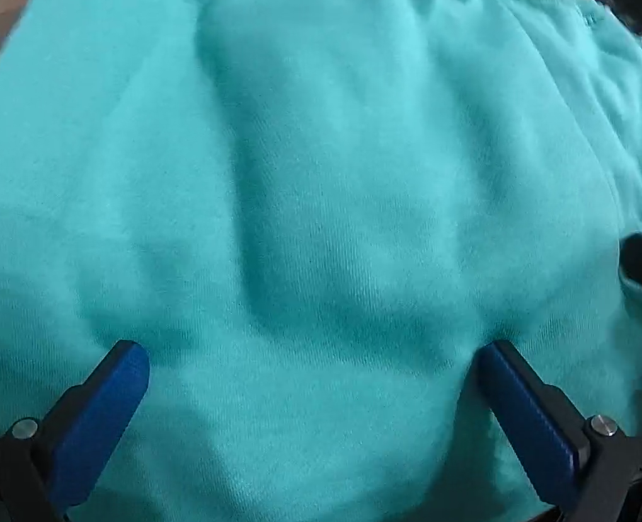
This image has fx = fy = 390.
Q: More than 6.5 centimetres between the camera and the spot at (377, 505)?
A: Yes.
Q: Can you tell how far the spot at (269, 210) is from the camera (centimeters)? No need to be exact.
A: 11 centimetres.
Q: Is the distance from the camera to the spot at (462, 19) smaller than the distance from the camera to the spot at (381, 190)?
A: No.
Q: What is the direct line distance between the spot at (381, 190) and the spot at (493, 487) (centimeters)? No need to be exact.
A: 10 centimetres.
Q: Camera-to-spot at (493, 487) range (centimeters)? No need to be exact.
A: 10 centimetres.
